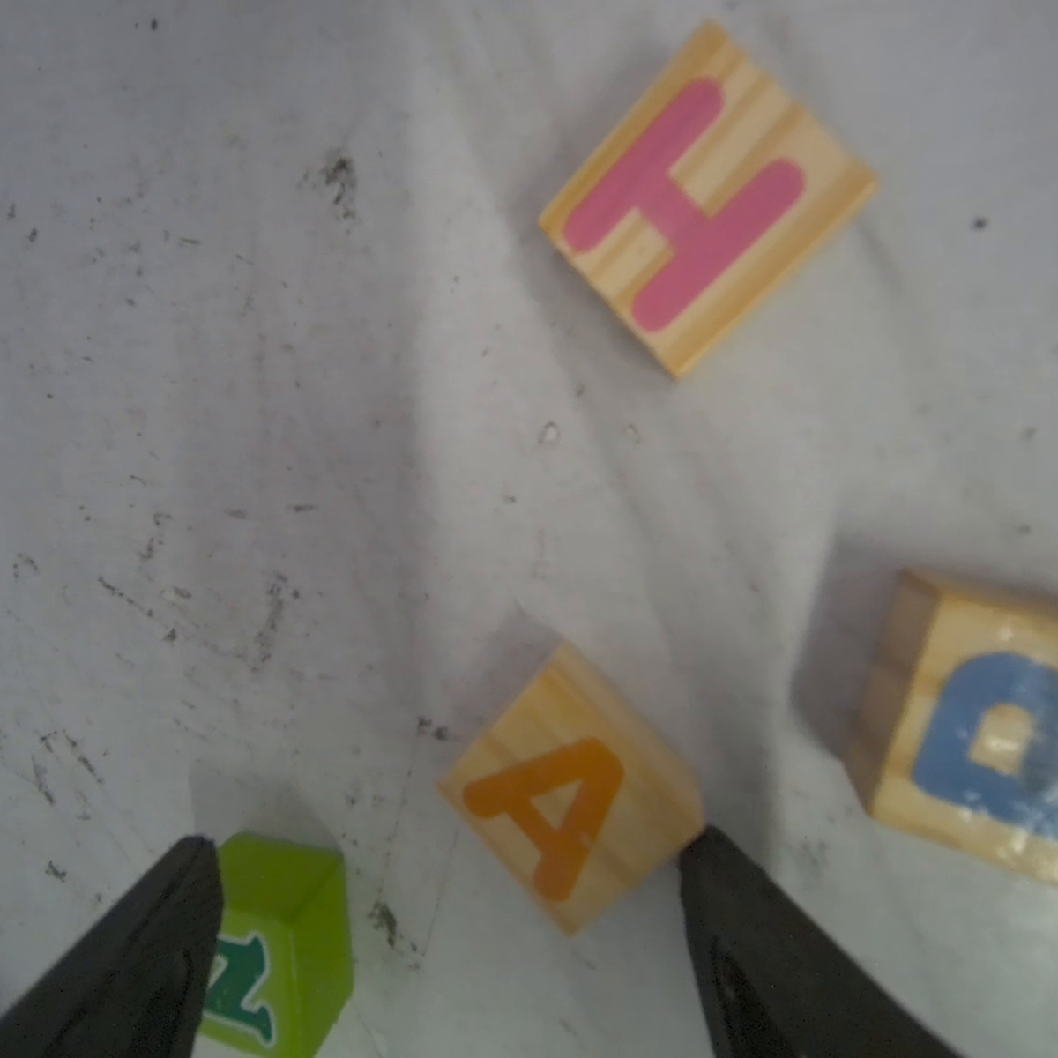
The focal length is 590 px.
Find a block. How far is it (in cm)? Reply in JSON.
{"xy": [718, 185], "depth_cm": 7.5}
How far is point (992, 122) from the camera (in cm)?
7.5
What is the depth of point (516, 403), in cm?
10.1
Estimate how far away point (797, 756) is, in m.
0.09
